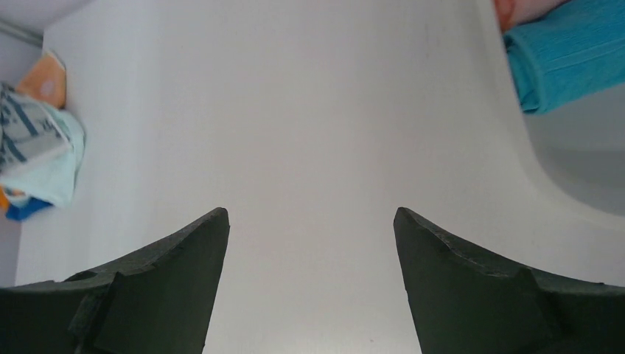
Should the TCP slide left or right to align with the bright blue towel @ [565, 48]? right
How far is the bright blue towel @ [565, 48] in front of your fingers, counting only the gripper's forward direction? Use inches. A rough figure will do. 5 in
